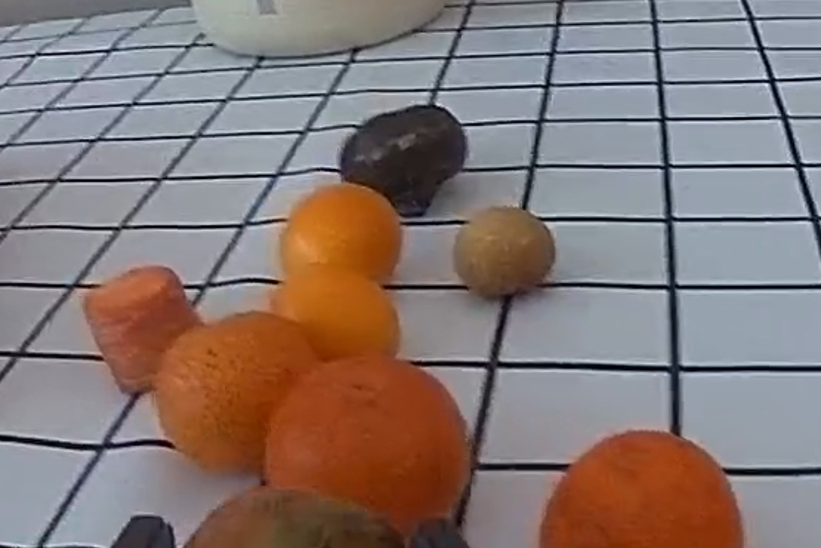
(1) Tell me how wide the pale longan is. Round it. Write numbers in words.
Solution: Three centimetres.
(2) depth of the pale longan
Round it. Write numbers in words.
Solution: Twenty-nine centimetres.
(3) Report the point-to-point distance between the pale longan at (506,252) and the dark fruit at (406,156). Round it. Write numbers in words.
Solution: Six centimetres.
